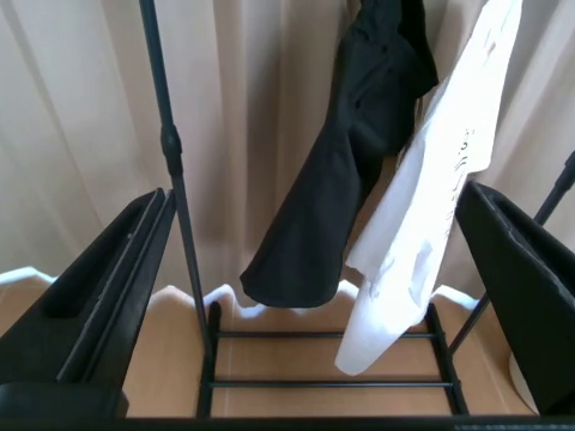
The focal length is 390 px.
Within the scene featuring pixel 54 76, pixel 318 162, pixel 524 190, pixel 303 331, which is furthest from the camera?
pixel 303 331

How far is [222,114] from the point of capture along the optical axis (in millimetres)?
826

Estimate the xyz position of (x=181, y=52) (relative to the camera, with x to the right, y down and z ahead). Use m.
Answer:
(-0.197, -0.306, 0.722)

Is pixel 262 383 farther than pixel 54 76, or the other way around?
pixel 262 383

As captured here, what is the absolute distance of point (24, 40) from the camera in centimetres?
68.6

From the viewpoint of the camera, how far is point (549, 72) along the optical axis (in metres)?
0.81

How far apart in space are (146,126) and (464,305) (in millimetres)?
1263

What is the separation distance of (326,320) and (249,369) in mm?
314

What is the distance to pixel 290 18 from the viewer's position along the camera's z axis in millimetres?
692

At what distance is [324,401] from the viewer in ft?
3.86

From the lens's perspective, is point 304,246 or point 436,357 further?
point 436,357

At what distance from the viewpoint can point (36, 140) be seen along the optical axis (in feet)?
2.75

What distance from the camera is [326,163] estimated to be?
17.88 inches

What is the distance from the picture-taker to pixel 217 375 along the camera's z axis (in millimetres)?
1229

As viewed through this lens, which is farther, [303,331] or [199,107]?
[303,331]

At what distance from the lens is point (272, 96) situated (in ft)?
2.68

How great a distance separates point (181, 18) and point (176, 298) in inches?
40.47

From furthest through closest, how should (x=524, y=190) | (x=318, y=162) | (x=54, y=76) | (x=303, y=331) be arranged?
(x=303, y=331) → (x=524, y=190) → (x=54, y=76) → (x=318, y=162)

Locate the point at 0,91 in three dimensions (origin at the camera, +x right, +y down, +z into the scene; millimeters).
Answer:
(-560, -243, 752)

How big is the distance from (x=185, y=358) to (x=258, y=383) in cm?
26.1

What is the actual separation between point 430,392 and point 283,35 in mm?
1108

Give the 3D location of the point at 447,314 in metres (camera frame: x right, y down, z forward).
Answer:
(0.588, 0.362, 1.418)

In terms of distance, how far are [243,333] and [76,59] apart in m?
0.95
